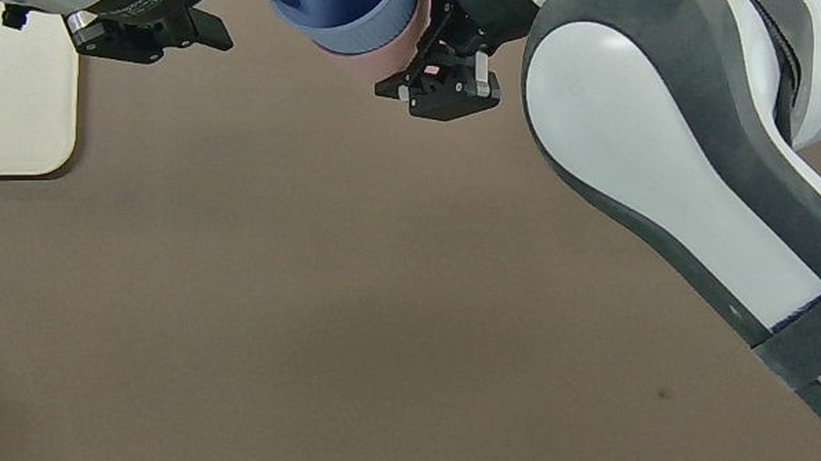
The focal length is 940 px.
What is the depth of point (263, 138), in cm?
86.3
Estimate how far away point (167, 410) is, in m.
0.838
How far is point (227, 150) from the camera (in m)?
0.858
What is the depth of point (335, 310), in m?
0.844
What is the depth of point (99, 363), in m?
0.839
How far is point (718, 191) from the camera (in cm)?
33.1
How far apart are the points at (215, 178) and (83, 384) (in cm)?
21.4
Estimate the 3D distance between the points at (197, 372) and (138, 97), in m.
0.257
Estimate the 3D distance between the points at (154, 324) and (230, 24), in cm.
28.1
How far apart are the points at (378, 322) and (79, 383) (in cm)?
26.8
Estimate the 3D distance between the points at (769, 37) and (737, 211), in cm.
7.2
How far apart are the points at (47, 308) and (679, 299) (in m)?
0.563
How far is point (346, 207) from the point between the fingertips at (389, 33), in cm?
25.8
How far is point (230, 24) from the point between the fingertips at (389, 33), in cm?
29.8
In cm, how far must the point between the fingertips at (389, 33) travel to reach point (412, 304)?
29.9
